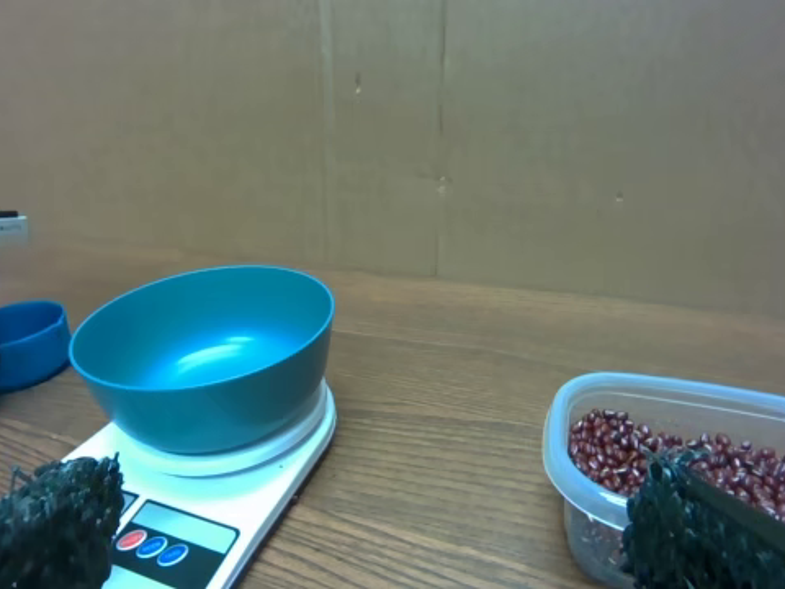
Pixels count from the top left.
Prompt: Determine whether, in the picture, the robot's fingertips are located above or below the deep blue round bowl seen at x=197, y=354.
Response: below

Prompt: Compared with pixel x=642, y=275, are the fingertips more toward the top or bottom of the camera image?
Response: bottom

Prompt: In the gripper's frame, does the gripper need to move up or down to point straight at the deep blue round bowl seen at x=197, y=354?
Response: down

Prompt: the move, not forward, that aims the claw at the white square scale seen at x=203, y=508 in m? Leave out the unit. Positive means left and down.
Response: 0.105, 0.170

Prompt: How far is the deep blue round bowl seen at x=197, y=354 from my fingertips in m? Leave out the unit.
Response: 0.356

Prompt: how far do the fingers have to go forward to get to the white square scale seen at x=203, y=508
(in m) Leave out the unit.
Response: 0.155

